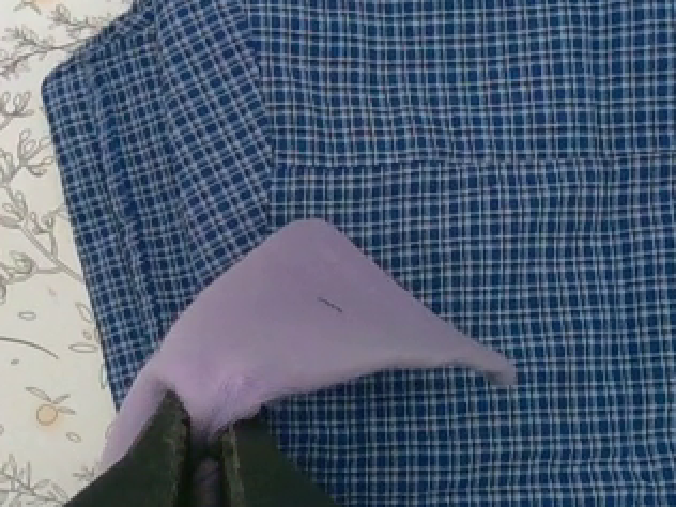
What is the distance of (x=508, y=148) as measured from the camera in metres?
0.330

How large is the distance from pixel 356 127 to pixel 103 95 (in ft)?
0.340

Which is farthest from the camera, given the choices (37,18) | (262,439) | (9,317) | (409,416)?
(37,18)

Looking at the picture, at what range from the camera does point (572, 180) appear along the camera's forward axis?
1.078 feet

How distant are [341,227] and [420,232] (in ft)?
0.096

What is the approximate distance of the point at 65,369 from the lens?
1.082 feet

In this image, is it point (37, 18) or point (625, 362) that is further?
point (37, 18)

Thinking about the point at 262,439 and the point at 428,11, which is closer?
the point at 262,439

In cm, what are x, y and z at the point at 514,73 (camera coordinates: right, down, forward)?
(6.5, -6.7, 33.4)

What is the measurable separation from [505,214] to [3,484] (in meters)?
0.223

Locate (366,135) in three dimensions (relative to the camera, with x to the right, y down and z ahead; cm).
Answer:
(1.0, -4.4, 32.5)

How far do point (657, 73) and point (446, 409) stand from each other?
0.147 m

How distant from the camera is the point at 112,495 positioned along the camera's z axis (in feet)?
0.301

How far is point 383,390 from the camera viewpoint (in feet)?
1.019

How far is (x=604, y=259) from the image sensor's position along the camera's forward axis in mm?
330

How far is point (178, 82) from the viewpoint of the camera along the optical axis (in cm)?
31.7

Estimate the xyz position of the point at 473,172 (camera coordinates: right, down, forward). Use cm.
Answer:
(5.0, -3.0, 32.7)

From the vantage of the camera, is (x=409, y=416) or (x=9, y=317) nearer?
(x=409, y=416)

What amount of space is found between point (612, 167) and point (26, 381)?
0.243 m

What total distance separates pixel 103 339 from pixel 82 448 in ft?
0.147

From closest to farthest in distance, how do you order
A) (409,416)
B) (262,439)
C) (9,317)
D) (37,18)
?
(262,439) → (409,416) → (9,317) → (37,18)

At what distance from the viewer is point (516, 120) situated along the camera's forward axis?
332mm

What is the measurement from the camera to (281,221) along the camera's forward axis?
0.314 meters
